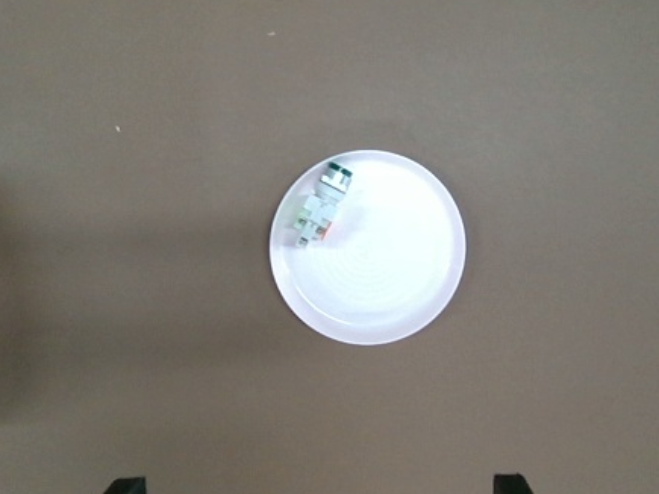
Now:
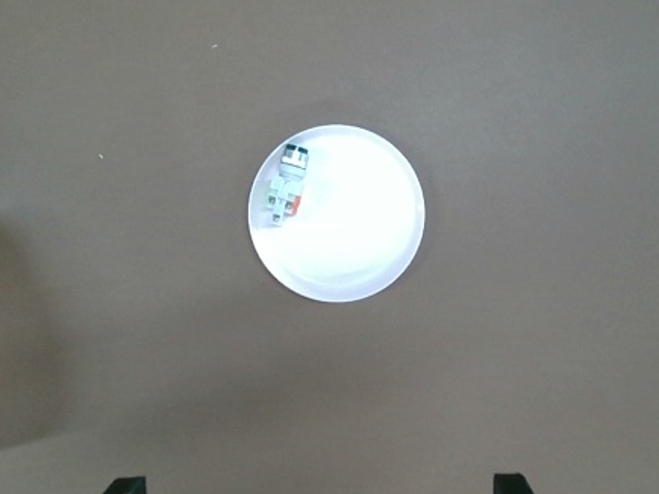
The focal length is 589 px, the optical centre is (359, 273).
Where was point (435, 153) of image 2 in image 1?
[487, 204]
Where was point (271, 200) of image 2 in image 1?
[302, 222]
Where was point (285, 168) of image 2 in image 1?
[323, 189]
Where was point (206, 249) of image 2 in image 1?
[217, 255]
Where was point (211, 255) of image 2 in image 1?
[220, 263]
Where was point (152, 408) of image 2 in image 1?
[121, 414]
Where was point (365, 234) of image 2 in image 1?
[394, 274]
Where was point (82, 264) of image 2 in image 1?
[73, 244]
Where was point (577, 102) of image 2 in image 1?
[647, 181]
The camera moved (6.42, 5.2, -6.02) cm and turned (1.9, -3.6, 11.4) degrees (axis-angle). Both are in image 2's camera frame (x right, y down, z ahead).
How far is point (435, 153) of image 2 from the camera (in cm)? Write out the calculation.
In image 1: (487, 204)
Lens distortion: small
Without the rotation = (487, 204) rotated by (-1.9, 3.6, -11.4) degrees = (511, 195)
Disparity in x = 511 - 435 = 76 px
Pixels from centre = 511 - 359 = 152 px
Depth = (focal length * move right - pixels from centre * move ahead) / disparity = (589 * 6.42 - 152 * (-6.02)) / 76 = (3781.38 - (-915.04)) / 76 = 4696.42 / 76 = 61.8 cm
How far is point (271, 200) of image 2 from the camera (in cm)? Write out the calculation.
In image 1: (302, 222)
Lens distortion: small
Without the rotation = (302, 222) rotated by (-1.9, 3.6, -11.4) degrees = (332, 250)
Disparity in x = 332 - 271 = 61 px
Pixels from centre = 332 - 359 = -27 px
Depth = (focal length * move right - pixels from centre * move ahead) / disparity = (589 * 6.42 - (-27) * (-6.02)) / 61 = (3781.38 - 162.54) / 61 = 3618.84 / 61 = 59.3 cm
